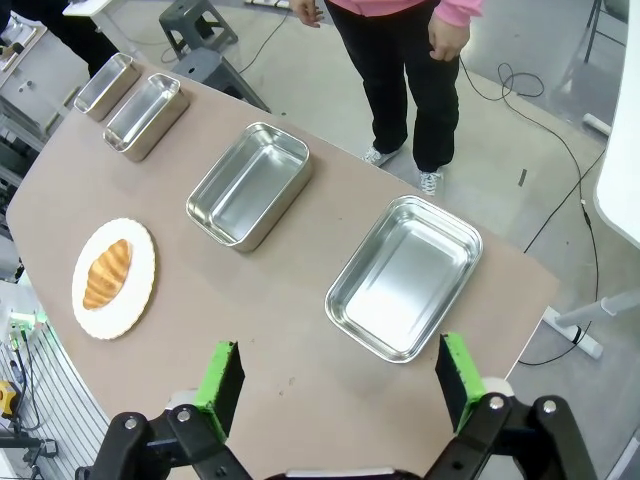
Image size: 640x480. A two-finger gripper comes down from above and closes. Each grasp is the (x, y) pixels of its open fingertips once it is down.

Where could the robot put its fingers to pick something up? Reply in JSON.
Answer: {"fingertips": [[346, 246], [384, 264]]}

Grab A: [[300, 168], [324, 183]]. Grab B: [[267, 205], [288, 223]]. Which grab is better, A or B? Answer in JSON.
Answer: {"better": "B", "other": "off_balance"}

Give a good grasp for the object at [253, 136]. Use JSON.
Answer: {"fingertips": [[282, 158], [300, 133]]}

